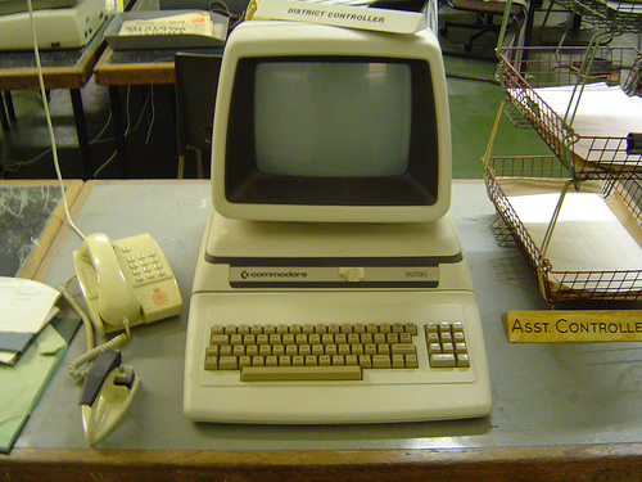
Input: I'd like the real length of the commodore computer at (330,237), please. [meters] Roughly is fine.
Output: Approximately 0.6 m.
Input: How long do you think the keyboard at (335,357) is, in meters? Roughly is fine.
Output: 0.4 m, roughly.
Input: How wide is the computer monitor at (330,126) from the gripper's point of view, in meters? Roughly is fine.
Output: 0.4 m, roughly.
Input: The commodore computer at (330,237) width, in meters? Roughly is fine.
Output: Best guess: 0.4 m.
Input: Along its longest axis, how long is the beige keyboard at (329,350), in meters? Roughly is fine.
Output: Approximately 0.4 m.
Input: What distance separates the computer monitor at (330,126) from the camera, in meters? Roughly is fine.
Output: I'd say 1.3 m.
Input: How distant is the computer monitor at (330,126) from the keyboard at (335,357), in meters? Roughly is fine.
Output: 0.3 m or so.
